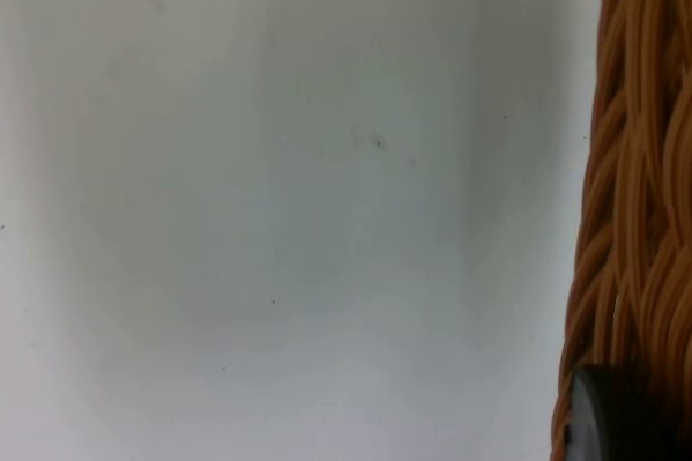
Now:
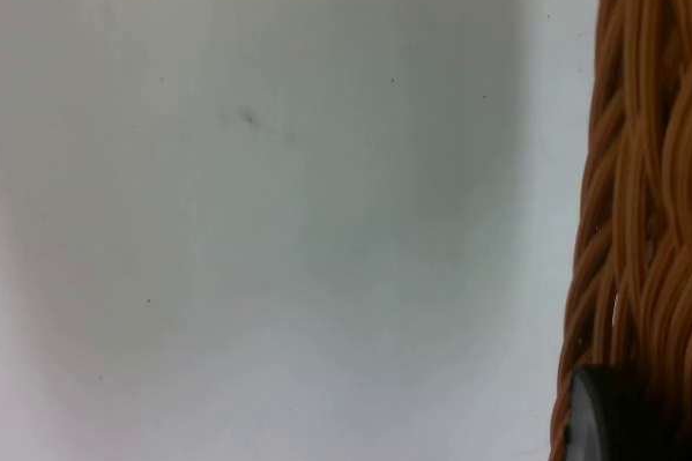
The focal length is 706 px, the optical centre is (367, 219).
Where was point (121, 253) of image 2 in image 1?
[255, 256]
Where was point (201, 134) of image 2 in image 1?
[335, 153]
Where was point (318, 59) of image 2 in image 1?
[443, 92]
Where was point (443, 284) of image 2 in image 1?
[528, 313]
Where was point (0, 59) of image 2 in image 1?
[177, 72]
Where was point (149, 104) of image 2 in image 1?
[295, 123]
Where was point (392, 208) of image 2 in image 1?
[491, 236]
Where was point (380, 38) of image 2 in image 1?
[500, 77]
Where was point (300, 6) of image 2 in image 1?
[435, 43]
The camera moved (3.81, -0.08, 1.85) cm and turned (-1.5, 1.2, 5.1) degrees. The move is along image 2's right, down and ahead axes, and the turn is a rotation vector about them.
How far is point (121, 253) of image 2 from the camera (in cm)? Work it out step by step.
In image 1: (255, 256)
Lens distortion: small
Without the rotation = (255, 256) rotated by (1.5, -1.2, -5.1) degrees = (243, 248)
Parallax in x = 243 - 121 = 122 px
Pixels from centre = 243 - 367 = -124 px
Depth = (focal length * move right - pixels from centre * move ahead) / parallax = (706 * 3.81 - (-124) * 1.85) / 122 = (2689.86 - (-229.4)) / 122 = 2919.26 / 122 = 23.9 cm
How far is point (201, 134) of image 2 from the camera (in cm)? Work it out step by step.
In image 1: (335, 153)
Lens distortion: small
Without the rotation = (335, 153) rotated by (1.5, -1.2, -5.1) degrees = (313, 138)
Parallax in x = 313 - 201 = 112 px
Pixels from centre = 313 - 367 = -54 px
Depth = (focal length * move right - pixels from centre * move ahead) / parallax = (706 * 3.81 - (-54) * 1.85) / 112 = (2689.86 - (-99.9)) / 112 = 2789.76 / 112 = 24.9 cm
